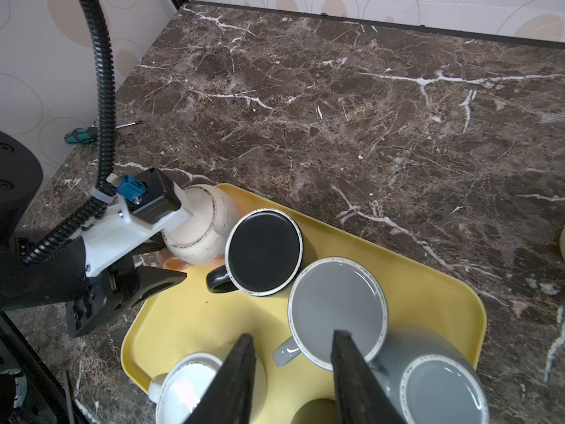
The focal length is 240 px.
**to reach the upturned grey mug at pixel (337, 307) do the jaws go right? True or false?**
true

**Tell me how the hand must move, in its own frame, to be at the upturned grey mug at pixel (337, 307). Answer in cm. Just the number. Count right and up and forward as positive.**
(3.5, -5.8, 6.9)

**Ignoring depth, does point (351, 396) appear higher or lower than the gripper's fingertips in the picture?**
lower

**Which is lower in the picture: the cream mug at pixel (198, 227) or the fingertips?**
the fingertips

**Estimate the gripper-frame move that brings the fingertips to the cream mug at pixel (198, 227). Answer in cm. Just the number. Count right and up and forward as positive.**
(-9.9, -4.5, 15.8)

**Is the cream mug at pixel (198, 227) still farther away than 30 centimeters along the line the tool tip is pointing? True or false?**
false

